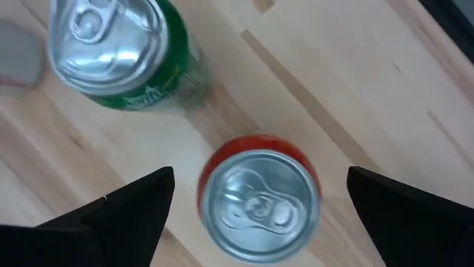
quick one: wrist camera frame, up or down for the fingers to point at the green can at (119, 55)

Up

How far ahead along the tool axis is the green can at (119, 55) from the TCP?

0.7 cm

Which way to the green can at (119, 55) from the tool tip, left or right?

Left

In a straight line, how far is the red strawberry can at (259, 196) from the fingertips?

0.9 cm

